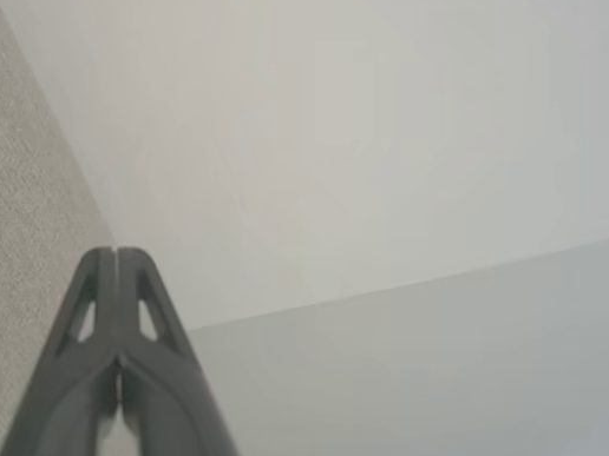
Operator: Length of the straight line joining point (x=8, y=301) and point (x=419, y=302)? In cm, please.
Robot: 63.8
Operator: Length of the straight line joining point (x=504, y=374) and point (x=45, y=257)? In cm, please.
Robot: 70.4
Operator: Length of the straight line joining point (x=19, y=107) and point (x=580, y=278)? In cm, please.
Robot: 70.8
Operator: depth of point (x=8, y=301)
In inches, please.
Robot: 10.2
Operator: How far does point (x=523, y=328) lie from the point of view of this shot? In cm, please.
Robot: 84.3
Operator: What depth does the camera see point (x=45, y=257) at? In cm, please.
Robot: 30.8
